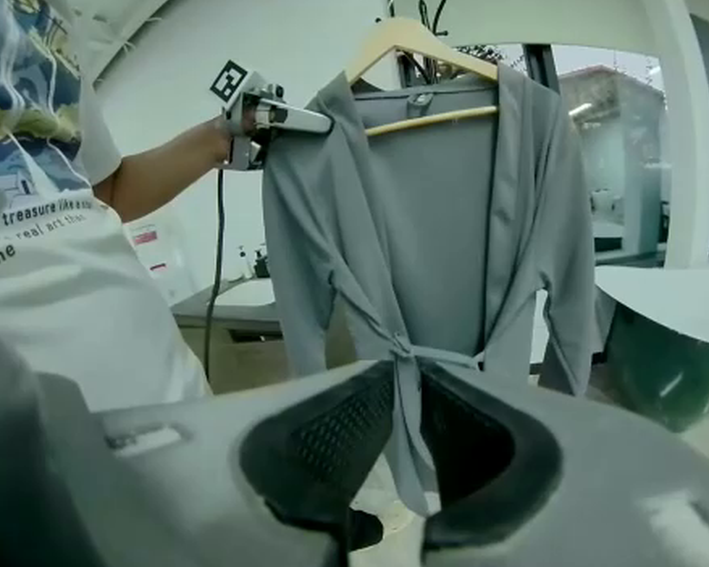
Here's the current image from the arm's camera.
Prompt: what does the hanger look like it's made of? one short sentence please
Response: it looks like it's made of light-coloured wood.

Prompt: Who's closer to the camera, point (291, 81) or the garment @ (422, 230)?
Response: The garment @ (422, 230).

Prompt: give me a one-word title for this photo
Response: robe

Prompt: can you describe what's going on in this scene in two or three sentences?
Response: a grey long-sleeved robe or cardigan with a tied belt hangs on a hanger in a bright room. a person in a printed white t-shirt stands on the left, with a gripper-like device on their hand touching the robe's shoulder. in the foreground, a pair of dark gripper jaws is at the belt, and there's a window in the background on the right.

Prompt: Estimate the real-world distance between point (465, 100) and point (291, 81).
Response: 1.039 m.

